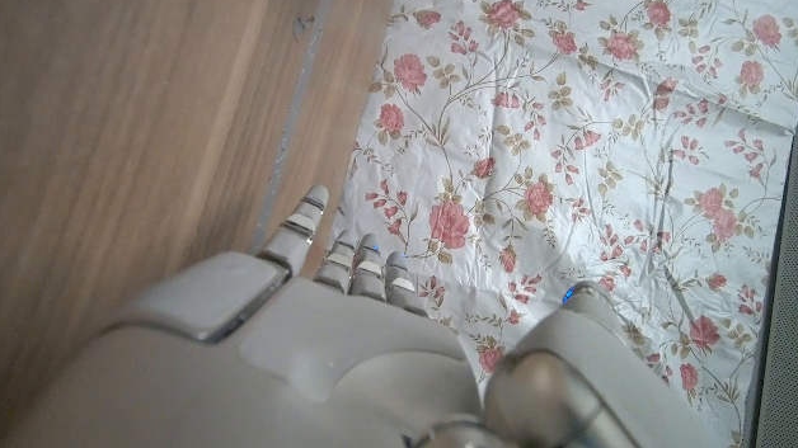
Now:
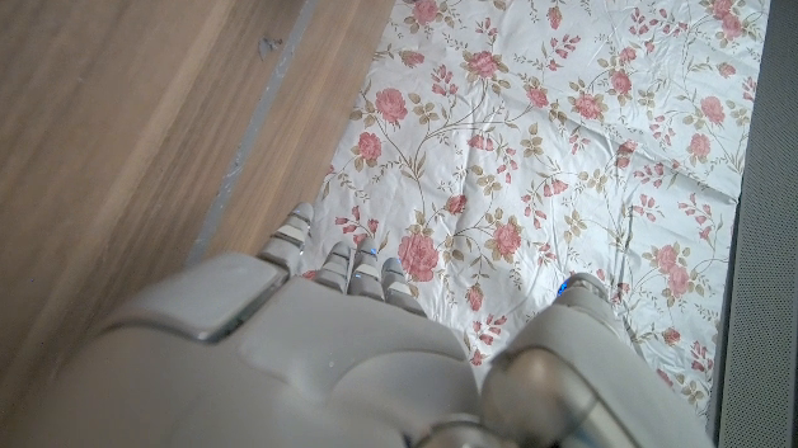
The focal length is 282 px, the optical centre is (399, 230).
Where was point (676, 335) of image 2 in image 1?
[722, 280]
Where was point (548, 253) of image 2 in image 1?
[582, 208]
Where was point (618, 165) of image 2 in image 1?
[656, 107]
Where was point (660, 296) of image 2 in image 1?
[704, 242]
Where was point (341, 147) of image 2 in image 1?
[364, 122]
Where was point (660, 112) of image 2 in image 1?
[704, 41]
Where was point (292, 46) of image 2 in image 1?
[320, 22]
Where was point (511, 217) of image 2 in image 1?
[541, 175]
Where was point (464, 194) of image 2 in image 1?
[491, 157]
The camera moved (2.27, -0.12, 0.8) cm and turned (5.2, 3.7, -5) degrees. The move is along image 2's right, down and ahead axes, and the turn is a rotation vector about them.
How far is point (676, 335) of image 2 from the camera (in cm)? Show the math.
Match in image 1: (722, 280)
Lens distortion: small, but non-square pixels can throw off triangulation
Depth by eye ≈ 57.4 cm
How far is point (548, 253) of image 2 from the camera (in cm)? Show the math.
Match in image 1: (582, 208)
Lens distortion: small
Without the rotation = (582, 208) rotated by (-5.2, -3.7, 5) degrees = (557, 249)
Shift in x = 557 - 548 = 9 px, too small to triangulate
Depth by eye ≈ 55.7 cm
